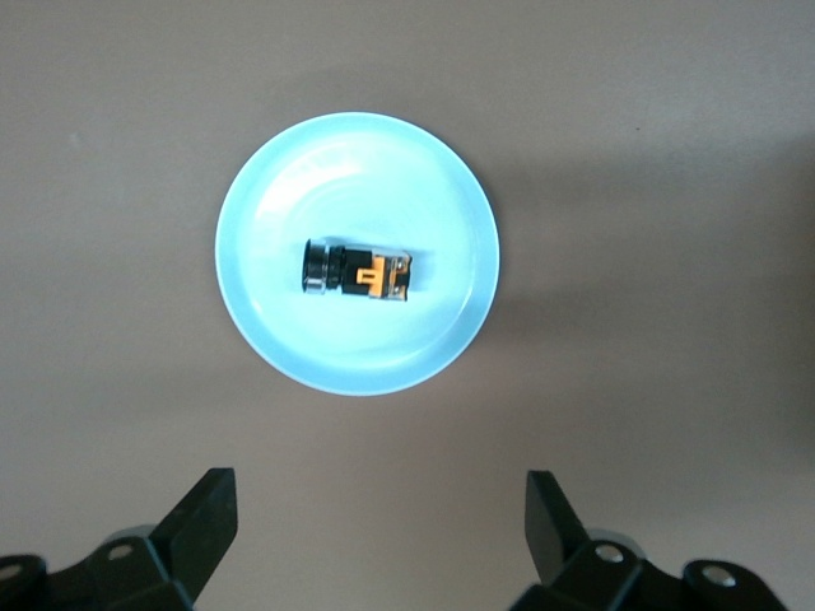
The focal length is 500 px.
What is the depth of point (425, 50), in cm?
30.7
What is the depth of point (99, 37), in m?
0.30
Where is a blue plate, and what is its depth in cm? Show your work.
Location: (363, 178)
Opposite edges: (256, 153), (458, 355)
Span in pixels = √((458 − 256)² + (355 − 153)²) = 286 px
Physical span ≈ 18.5 cm
Distance from the camera = focal length × physical span ÷ span in pixels = 500 × 18.5 ÷ 286 = 32.3 cm
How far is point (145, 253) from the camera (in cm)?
33.9
